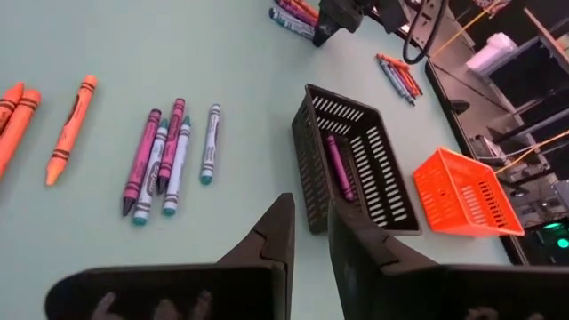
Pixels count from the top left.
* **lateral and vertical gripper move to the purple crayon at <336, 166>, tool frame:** Right: 1.7 in / down: 2.7 in
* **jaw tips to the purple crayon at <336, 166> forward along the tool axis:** 8.2 in
